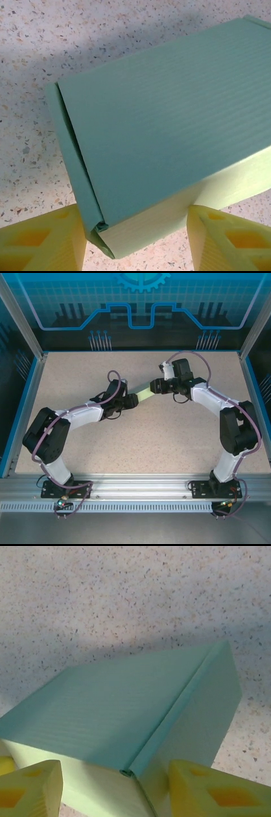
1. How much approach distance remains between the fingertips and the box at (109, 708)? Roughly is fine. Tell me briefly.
About 4 cm along the axis.
